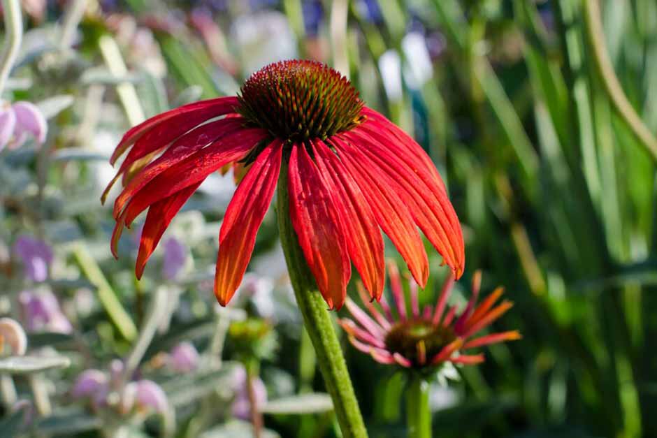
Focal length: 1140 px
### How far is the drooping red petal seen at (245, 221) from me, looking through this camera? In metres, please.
~0.281 metres

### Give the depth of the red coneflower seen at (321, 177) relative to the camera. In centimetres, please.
~28.5 centimetres

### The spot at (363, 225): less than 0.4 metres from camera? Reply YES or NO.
YES

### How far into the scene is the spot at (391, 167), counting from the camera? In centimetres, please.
~30.0 centimetres

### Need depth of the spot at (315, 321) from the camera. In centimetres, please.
~28.9 centimetres

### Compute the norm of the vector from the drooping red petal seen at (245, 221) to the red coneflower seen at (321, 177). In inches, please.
~0.9 inches

